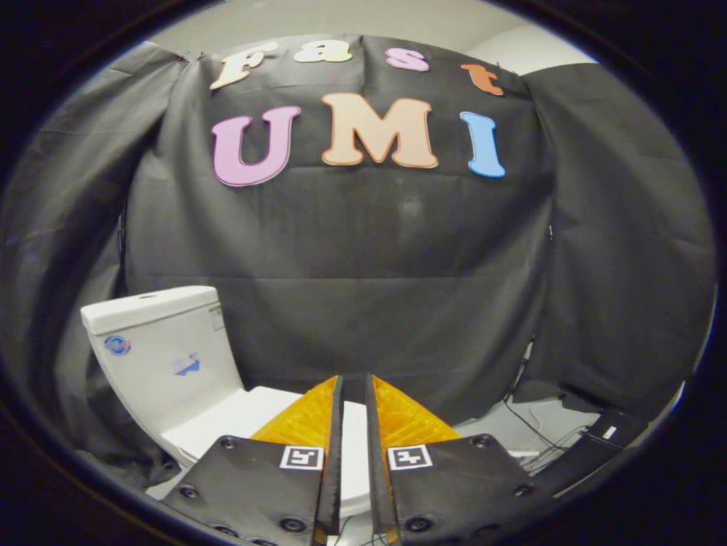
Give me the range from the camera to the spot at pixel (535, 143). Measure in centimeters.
59.4
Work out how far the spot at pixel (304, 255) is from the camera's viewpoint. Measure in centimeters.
63.9
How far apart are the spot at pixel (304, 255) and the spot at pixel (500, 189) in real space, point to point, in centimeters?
60.9
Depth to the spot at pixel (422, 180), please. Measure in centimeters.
60.9
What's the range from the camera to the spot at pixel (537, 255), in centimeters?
66.1
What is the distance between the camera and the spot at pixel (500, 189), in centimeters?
62.1
